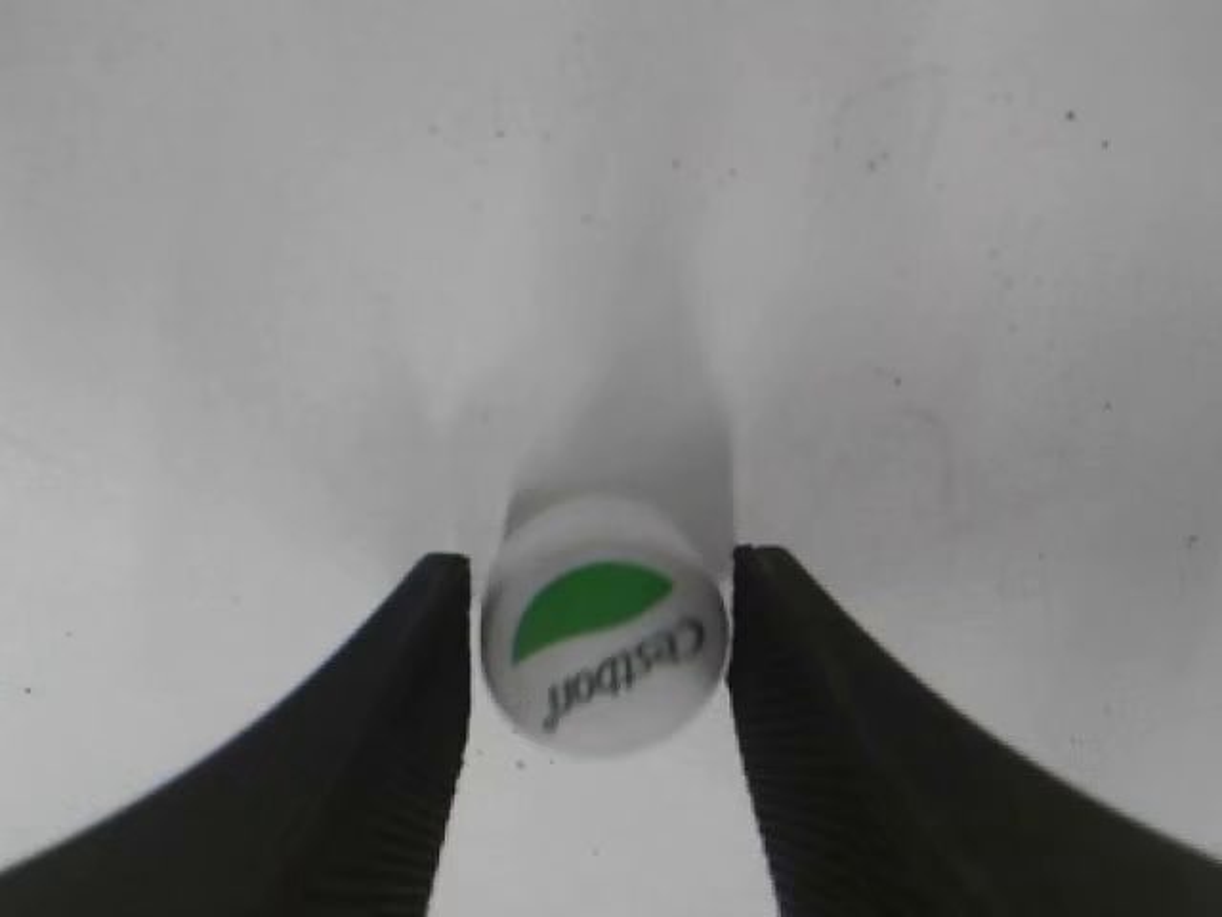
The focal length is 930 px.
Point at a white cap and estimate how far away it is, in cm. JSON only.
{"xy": [606, 652], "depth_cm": 11.1}
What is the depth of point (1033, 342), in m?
0.114
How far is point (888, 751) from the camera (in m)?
0.075
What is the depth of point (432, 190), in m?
0.109
